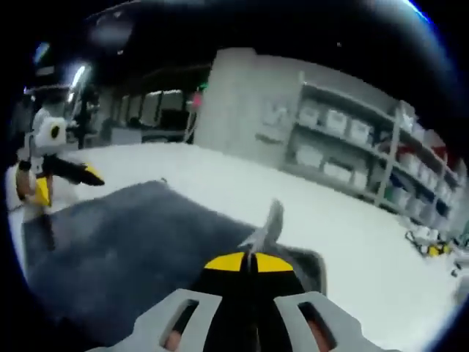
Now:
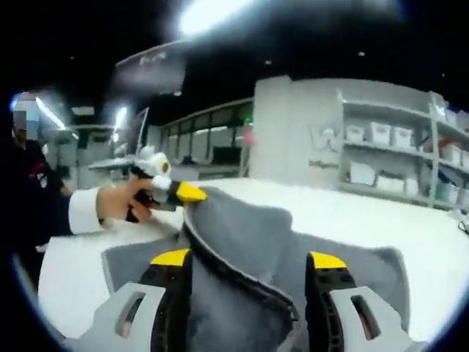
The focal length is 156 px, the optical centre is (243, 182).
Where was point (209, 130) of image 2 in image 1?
[162, 92]
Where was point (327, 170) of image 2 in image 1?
[273, 146]
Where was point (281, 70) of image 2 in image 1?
[249, 42]
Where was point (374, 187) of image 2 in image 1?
[318, 171]
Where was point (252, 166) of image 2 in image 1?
[197, 132]
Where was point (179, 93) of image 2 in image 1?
[122, 51]
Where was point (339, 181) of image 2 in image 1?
[284, 159]
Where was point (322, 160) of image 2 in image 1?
[269, 136]
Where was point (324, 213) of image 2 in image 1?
[249, 190]
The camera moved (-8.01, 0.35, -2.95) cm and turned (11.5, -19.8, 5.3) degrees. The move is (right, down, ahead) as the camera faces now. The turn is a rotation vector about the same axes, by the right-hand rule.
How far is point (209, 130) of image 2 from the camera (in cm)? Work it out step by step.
Match in image 1: (162, 92)
Lens distortion: too large to triangulate
Depth by eye: about 423.2 cm
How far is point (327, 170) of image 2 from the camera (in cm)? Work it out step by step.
Match in image 1: (273, 146)
Lens distortion: too large to triangulate
Depth by eye: about 224.9 cm
